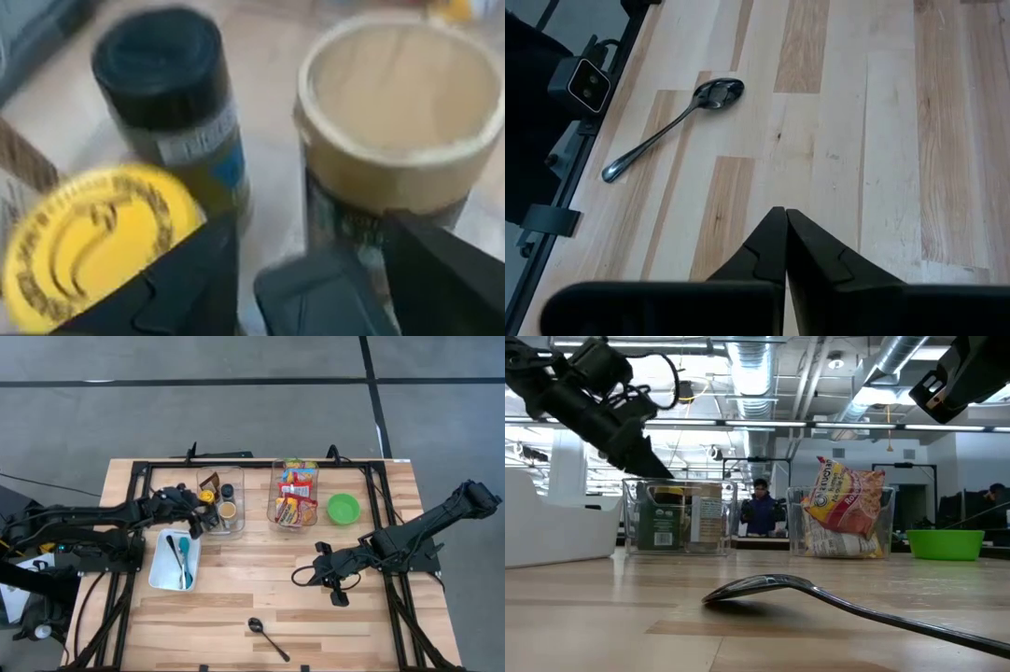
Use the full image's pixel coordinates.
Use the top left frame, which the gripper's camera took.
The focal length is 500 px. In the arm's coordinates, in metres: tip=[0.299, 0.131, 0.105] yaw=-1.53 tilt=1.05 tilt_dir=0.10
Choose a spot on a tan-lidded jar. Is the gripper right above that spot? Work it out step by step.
Tan-lidded jar: pixel (403, 109)
Going straight down, the gripper lands at: (323, 288)
Error right in the picture ≈ 0.026 m
Error up in the picture ≈ 0.041 m
Picture right, in the arm's axes = (cos(yaw), sin(yaw)) = (cos(-1.53), sin(-1.53)) = (0.041, -0.999)
Picture up, in the arm's axes = (-sin(yaw), cos(yaw)) = (0.999, 0.041)
Move = error right * picture right + error up * picture up = 0.026 * (0.041, -0.999) + 0.041 * (0.999, 0.041) = (0.042, -0.024) m
New position = tip + move = (0.299, 0.131) + (0.042, -0.024) = (0.341, 0.107) m
Length of the move = sqrt(0.042^2 + (-0.024)^2) = 0.048 m
Lined up (within 0.02 m)? 0.048 >= 0.02, so no
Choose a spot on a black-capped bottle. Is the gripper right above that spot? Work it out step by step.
Black-capped bottle: pixel (174, 87)
Going straight down, the gripper lands at: (323, 288)
Error right in the picture ≈ -0.044 m
Error up in the picture ≈ 0.061 m
Picture right, in the arm's axes = (cos(yaw), sin(yaw)) = (cos(-1.53), sin(-1.53)) = (0.041, -0.999)
Picture up, in the arm's axes = (-sin(yaw), cos(yaw)) = (0.999, 0.041)
Move = error right * picture right + error up * picture up = -0.044 * (0.041, -0.999) + 0.061 * (0.999, 0.041) = (0.059, 0.046) m
New position = tip + move = (0.299, 0.131) + (0.059, 0.046) = (0.358, 0.177) m
Length of the move = sqrt(0.059^2 + 0.046^2) = 0.075 m
Lined up (within 0.02 m)? 0.075 >= 0.02, so no
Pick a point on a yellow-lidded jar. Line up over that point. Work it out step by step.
Yellow-lidded jar: pixel (98, 240)
Going straight down, the gripper lands at: (323, 288)
Error right in the picture ≈ -0.053 m
Error up in the picture ≈ 0.003 m
Picture right, in the arm's axes = (cos(yaw), sin(yaw)) = (cos(-1.53), sin(-1.53)) = (0.041, -0.999)
Picture up, in the arm's axes = (-sin(yaw), cos(yaw)) = (0.999, 0.041)
Move = error right * picture right + error up * picture up = -0.053 * (0.041, -0.999) + 0.003 * (0.999, 0.041) = (0.001, 0.053) m
New position = tip + move = (0.299, 0.131) + (0.001, 0.053) = (0.300, 0.184) m
Length of the move = sqrt(0.001^2 + 0.053^2) = 0.053 m
Already lined up (within 0.02 m)? 0.053 >= 0.02, so no
